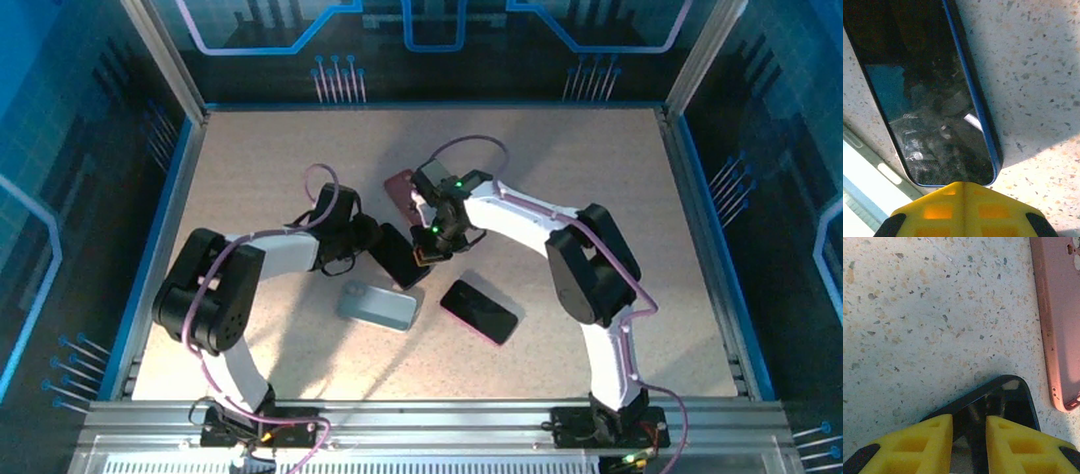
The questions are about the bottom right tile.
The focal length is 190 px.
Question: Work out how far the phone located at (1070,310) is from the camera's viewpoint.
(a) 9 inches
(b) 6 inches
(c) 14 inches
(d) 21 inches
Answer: b

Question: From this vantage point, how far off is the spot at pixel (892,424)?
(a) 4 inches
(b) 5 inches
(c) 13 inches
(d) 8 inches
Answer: a

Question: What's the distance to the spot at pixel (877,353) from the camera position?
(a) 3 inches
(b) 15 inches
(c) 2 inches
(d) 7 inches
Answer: a

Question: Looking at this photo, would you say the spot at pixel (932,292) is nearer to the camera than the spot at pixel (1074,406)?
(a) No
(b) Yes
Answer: b

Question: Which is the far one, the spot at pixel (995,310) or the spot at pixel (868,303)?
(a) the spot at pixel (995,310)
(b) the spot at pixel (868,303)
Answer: a

